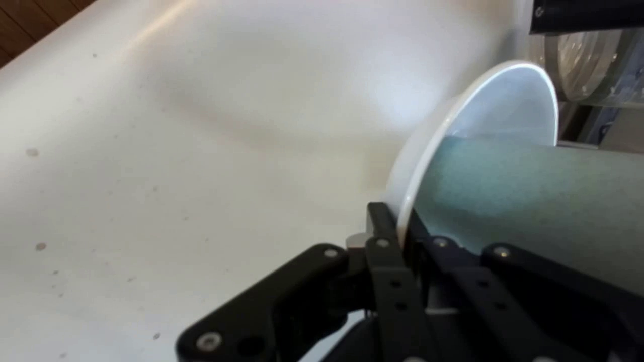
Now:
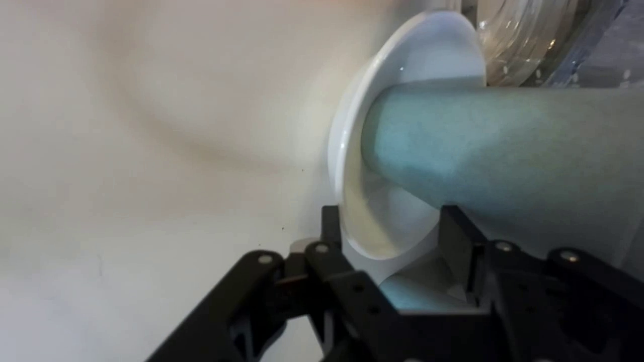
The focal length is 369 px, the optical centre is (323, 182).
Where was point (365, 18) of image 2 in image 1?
[474, 73]
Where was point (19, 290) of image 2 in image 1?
hidden
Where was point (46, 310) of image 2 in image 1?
hidden
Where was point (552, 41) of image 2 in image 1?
[614, 55]
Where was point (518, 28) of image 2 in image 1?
[581, 47]
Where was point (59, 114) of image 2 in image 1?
[333, 169]
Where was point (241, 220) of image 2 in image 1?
hidden
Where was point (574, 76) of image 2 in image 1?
[637, 82]
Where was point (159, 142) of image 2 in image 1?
[371, 177]
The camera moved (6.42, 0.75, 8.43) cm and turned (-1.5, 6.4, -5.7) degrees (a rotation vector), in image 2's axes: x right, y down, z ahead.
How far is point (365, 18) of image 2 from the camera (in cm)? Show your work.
In image 1: (474, 73)
Lens distortion: small
Without the rotation = (474, 73) rotated by (1.5, -6.4, 5.7) degrees = (439, 80)
Parallax in x = 439 − 365 = 74 px
Pixels from centre = 439 − 323 = 116 px
Depth = (focal length × move right − pixels from centre × move ahead) ÷ parallax = (369 × 6.42 − 116 × 8.43) ÷ 74 = (2368.98 − 977.88) ÷ 74 = 1391.1 ÷ 74 = 18.8 cm
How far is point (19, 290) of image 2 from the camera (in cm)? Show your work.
In image 1: hidden, so can't triangulate
Depth by eye ≈ 11.9 cm
